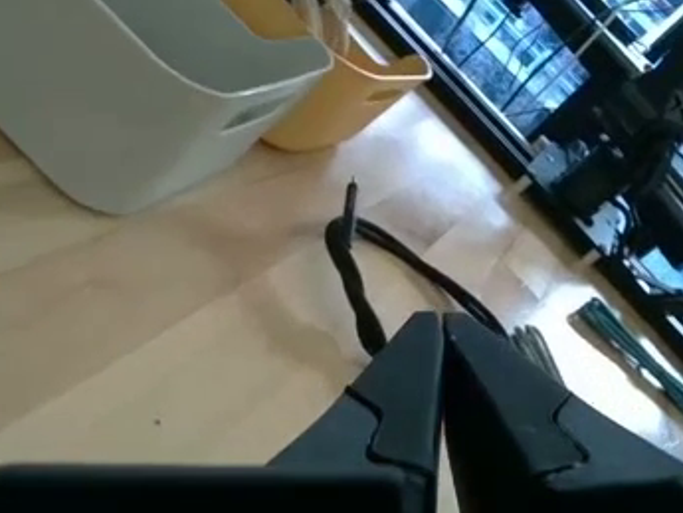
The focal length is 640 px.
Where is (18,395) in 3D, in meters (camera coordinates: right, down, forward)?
(-0.101, 0.043, 0.208)

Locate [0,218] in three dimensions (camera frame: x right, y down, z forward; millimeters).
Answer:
(-126, -14, 244)

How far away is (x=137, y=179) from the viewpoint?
0.856 ft

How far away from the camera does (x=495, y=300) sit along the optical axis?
47.5 centimetres

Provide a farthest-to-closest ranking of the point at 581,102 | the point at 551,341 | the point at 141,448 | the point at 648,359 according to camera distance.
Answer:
1. the point at 581,102
2. the point at 648,359
3. the point at 551,341
4. the point at 141,448

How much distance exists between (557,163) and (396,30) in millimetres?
251

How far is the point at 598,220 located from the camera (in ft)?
2.33

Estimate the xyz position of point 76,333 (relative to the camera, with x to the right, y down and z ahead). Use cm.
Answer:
(-9.4, 2.7, 23.4)

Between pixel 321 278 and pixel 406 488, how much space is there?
31.7cm

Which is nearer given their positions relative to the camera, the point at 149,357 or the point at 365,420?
the point at 365,420

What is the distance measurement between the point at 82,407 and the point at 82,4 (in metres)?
0.14

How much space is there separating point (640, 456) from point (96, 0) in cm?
22.2

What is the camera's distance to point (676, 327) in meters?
0.68

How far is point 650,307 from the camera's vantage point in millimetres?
682

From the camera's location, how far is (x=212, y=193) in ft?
1.11

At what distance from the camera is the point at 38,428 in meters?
0.21

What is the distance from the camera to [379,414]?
69 millimetres

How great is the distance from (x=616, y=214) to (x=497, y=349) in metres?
0.73

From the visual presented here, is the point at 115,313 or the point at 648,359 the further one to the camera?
the point at 648,359

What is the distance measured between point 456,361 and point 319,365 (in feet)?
0.74

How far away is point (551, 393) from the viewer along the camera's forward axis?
0.07 m

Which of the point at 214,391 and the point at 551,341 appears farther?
the point at 551,341

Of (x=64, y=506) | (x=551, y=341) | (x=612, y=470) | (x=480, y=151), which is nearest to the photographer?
(x=64, y=506)
